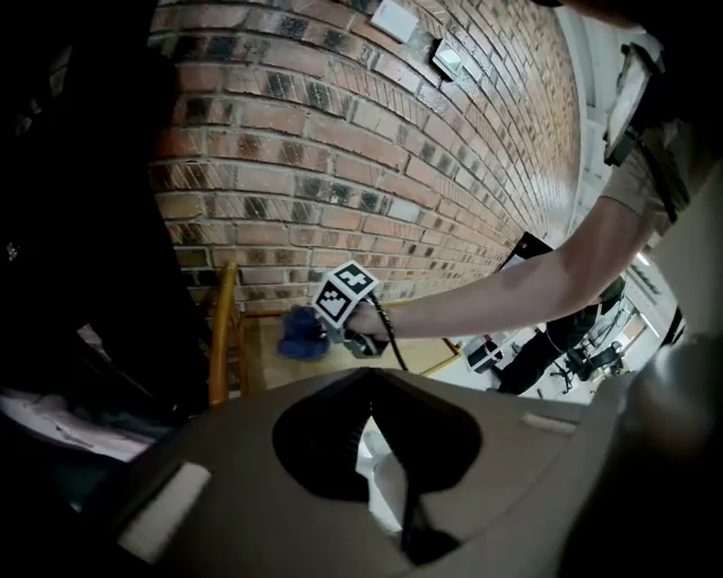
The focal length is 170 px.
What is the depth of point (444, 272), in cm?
83.5
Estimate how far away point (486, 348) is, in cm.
129.4
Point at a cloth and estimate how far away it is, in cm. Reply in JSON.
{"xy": [299, 334], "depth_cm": 34.7}
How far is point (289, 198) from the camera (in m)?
0.319
